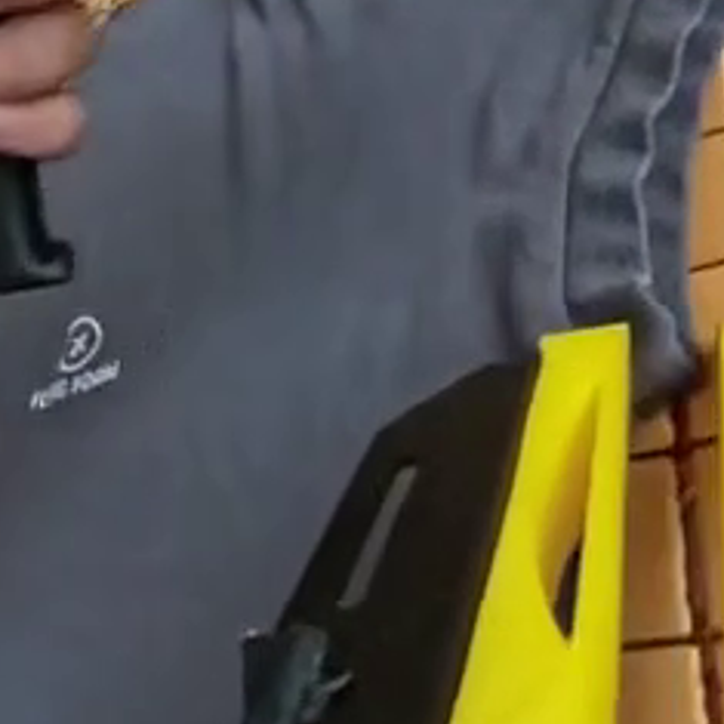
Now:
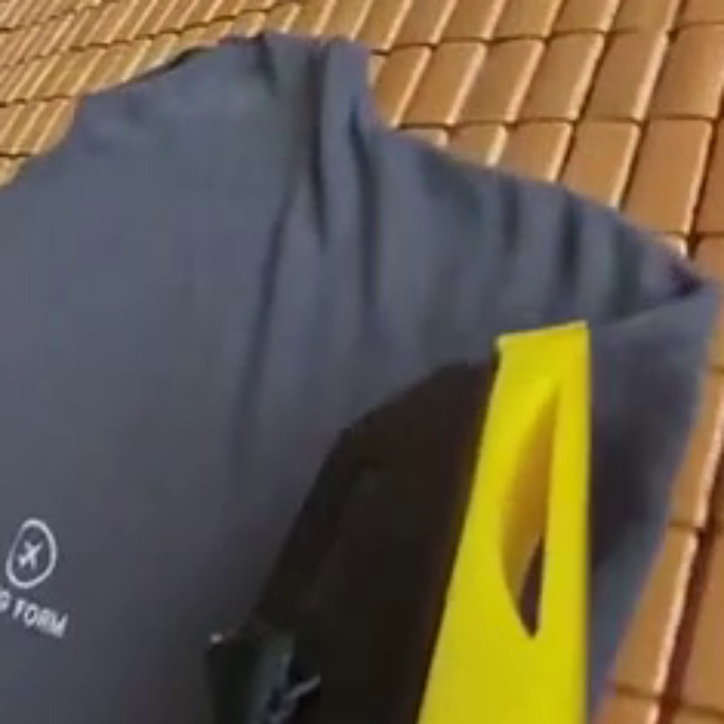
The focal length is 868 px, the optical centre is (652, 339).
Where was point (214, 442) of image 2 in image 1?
[213, 173]
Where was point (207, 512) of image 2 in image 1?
[219, 211]
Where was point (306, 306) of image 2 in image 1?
[262, 60]
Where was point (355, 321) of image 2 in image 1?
[301, 43]
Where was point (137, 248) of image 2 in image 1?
[117, 128]
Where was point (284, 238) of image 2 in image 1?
[235, 37]
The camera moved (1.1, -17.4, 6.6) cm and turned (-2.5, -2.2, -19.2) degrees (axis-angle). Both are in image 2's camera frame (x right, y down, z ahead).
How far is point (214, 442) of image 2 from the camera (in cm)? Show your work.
Same point in image 1: (213, 173)
Lens distortion: too large to triangulate
Depth ≈ 27.2 cm
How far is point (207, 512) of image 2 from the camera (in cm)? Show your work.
Same point in image 1: (219, 211)
Lens distortion: too large to triangulate
Depth ≈ 25.8 cm
